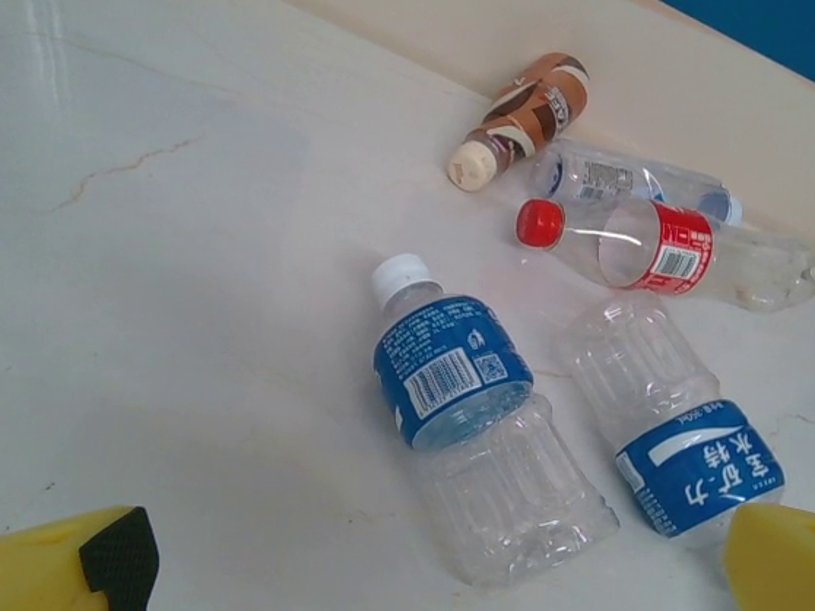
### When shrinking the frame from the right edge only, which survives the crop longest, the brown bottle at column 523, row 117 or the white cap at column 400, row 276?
The white cap.

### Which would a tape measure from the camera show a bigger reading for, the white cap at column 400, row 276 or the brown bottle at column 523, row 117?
The brown bottle.

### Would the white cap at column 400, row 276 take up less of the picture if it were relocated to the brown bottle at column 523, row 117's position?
Yes.

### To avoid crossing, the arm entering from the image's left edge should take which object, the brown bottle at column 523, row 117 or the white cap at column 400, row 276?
The white cap.

